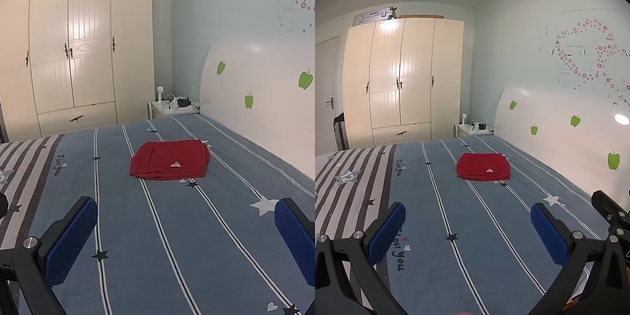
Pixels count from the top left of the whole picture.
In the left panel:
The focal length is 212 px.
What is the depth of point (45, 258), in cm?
5.7
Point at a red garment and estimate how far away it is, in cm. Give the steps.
Location: (170, 160)
Opposite edges: (130, 162), (210, 158)
Span in the image = √((210 - 130)² + (162 - 158)²) = 80 px
True span ≈ 34.7 cm
Depth = focal length × true span / span in the image = 212 × 34.7 / 80 = 92.0 cm
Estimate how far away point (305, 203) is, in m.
0.609
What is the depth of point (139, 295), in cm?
35.2
